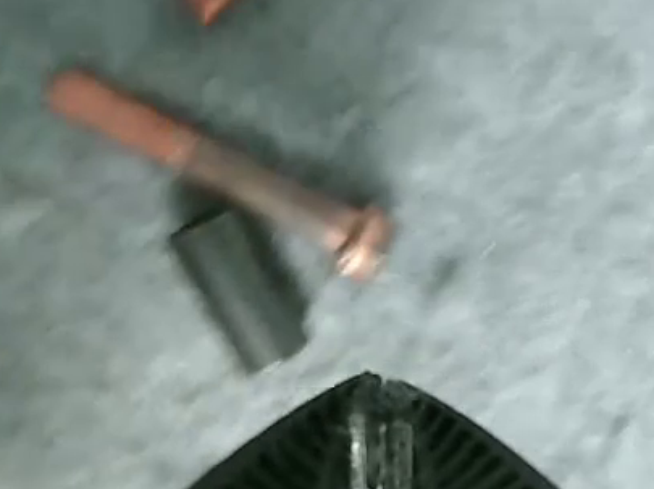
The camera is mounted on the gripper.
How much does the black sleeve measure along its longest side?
1.4 inches
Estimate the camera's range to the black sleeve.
5.9 inches
